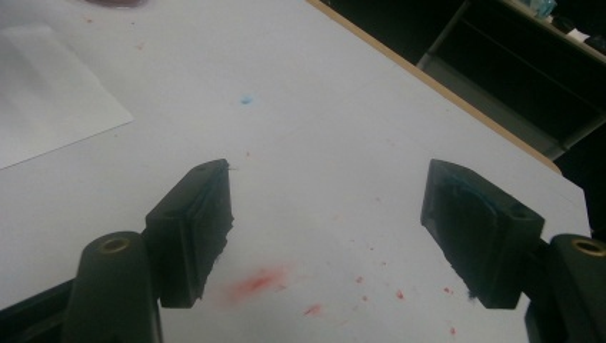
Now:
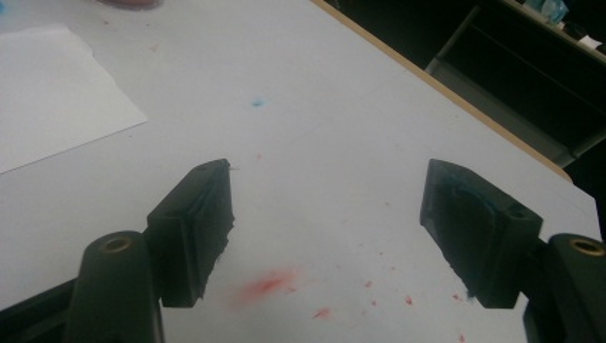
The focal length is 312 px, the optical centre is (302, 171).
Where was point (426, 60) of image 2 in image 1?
[417, 56]
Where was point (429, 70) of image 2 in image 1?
[421, 66]
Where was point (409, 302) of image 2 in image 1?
[400, 296]
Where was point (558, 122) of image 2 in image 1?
[548, 115]
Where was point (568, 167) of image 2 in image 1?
[557, 160]
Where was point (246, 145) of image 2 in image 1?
[235, 142]
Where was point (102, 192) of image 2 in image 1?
[87, 193]
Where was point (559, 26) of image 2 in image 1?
[548, 20]
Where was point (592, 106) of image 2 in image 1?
[581, 99]
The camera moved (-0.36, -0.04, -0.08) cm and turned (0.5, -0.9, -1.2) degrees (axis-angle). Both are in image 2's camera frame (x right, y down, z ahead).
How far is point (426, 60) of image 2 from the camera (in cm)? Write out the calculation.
Match in image 1: (417, 56)
Lens distortion: small
Without the rotation = (417, 56) rotated by (-0.5, 0.9, 1.2) degrees = (425, 61)
Shift in x = 425 - 426 = -1 px, too small to triangulate
Depth by eye ≈ 161.6 cm
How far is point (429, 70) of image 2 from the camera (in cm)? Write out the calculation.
Match in image 1: (421, 66)
Lens distortion: small
Without the rotation = (421, 66) rotated by (-0.5, 0.9, 1.2) degrees = (428, 71)
Shift in x = 428 - 429 = -1 px, too small to triangulate
Depth by eye ≈ 161.9 cm
